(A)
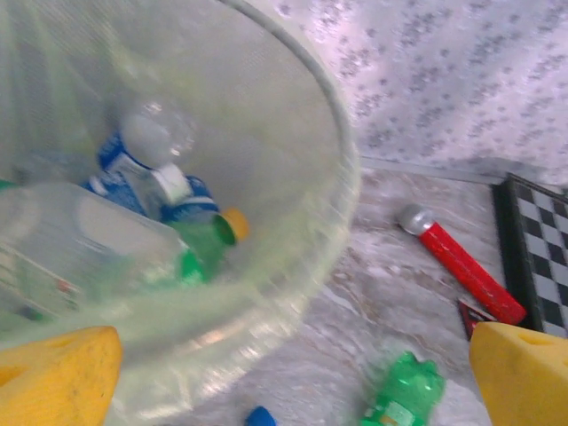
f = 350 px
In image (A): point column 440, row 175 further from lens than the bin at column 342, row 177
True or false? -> True.
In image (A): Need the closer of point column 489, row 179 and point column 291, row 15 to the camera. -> point column 291, row 15
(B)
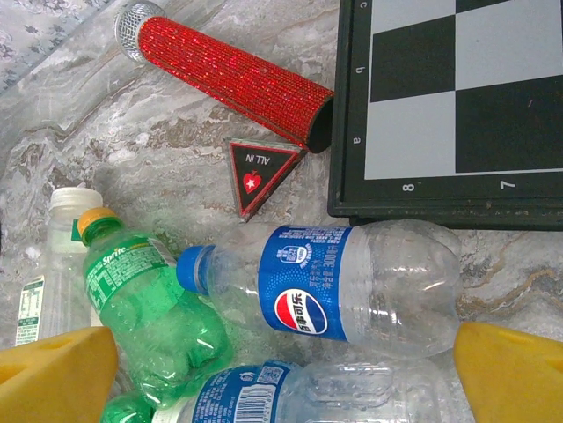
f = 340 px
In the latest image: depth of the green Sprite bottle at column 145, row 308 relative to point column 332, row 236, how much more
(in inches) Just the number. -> 1.7
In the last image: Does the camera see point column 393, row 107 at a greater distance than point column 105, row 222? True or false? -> False.
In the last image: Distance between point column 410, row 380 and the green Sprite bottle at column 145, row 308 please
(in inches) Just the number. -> 5.9
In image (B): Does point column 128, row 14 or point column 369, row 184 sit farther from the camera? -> point column 128, row 14
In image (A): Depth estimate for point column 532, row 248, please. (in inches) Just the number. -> 22.9
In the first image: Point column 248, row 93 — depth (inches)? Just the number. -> 10.7
